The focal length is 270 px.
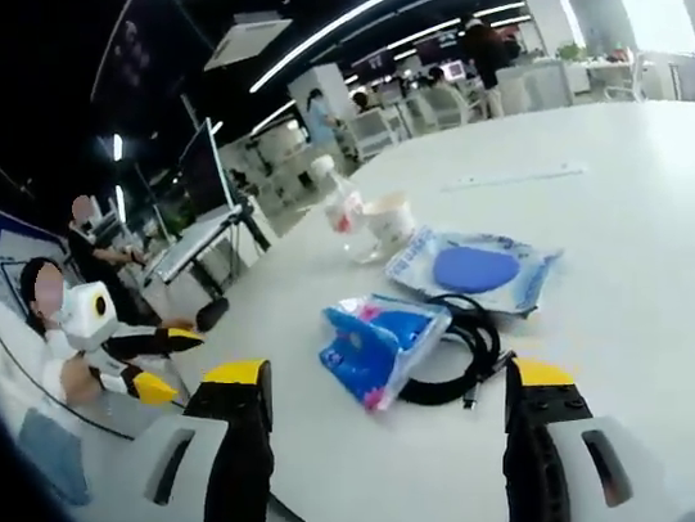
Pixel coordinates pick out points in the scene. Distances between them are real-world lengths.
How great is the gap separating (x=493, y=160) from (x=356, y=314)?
1.605 ft

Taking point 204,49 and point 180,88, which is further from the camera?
point 180,88

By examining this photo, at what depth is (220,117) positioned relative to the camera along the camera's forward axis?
4285 millimetres

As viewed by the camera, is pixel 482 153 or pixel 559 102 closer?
pixel 482 153

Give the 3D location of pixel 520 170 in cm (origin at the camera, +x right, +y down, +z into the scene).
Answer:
(33.7, -17.6, 43.3)

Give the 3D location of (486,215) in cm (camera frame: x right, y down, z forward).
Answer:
(21.5, -7.0, 38.1)

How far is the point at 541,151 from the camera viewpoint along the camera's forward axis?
1.499 feet

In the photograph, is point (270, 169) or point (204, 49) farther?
point (270, 169)

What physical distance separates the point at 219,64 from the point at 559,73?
3.666 metres

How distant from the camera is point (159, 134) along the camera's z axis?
363.3 centimetres

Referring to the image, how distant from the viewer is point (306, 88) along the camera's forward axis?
4.386 metres

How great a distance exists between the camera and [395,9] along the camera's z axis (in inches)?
133.69

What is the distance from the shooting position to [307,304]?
0.425 meters

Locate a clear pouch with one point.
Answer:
(387, 345)

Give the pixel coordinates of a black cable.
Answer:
(460,352)

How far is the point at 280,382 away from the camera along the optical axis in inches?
12.17

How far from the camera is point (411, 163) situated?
778 mm

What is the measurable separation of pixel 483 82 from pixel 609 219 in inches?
103.55

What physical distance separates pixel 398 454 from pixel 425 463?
25 millimetres
